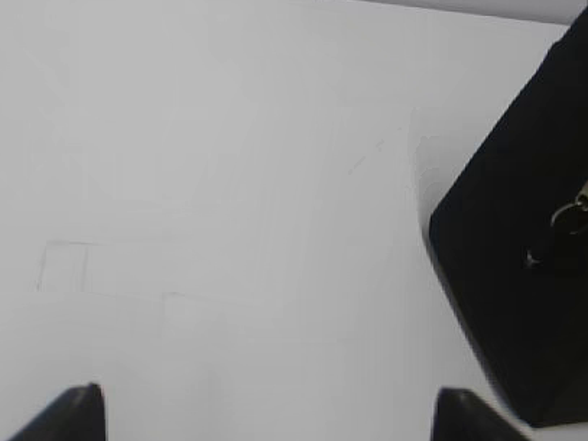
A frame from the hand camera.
(1) What margin of depth does the point at <72, 185> have over the point at <241, 375>?
Solution: 81 mm.
(2) What margin of depth does the point at <262, 152> have over the point at <129, 315>?
Solution: 113 mm.
(3) What margin of depth does the point at <239, 60> have over the point at <558, 421>?
Solution: 210 mm.
